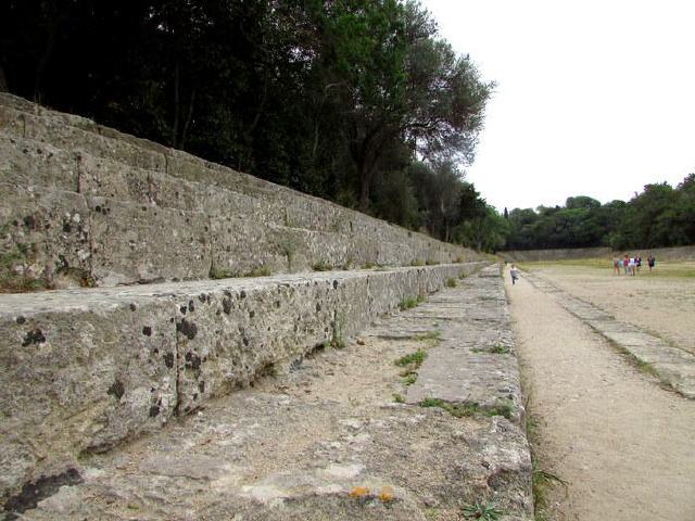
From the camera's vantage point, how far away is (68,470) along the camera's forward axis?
109 cm

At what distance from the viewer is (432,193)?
34.6 metres

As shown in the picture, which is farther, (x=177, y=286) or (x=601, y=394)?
(x=601, y=394)

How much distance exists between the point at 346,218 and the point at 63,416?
5676mm

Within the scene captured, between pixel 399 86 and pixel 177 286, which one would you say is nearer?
pixel 177 286

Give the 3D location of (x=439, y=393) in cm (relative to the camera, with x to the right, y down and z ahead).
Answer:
(38, 56, 190)

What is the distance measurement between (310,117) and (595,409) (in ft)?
51.4

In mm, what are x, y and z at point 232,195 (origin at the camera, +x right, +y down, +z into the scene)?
(-984, -555, 3887)

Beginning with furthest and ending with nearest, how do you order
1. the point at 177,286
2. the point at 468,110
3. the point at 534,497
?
the point at 468,110
the point at 177,286
the point at 534,497

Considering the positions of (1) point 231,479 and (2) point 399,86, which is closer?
(1) point 231,479

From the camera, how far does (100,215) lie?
2166 millimetres

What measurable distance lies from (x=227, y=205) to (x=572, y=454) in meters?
2.97

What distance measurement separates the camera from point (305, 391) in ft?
6.45

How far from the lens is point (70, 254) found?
2.00 metres

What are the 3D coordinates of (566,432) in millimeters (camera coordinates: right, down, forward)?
(1281, 1008, 2650)

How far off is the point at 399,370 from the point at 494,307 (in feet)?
10.4

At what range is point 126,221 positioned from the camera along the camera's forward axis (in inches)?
91.2

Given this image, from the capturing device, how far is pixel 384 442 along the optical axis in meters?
1.43

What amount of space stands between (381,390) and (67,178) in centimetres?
194

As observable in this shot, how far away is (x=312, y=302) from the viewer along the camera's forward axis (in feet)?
8.11

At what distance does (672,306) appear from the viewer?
37.2ft

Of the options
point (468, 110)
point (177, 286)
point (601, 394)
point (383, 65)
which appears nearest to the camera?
point (177, 286)

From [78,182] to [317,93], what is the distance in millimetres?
14751
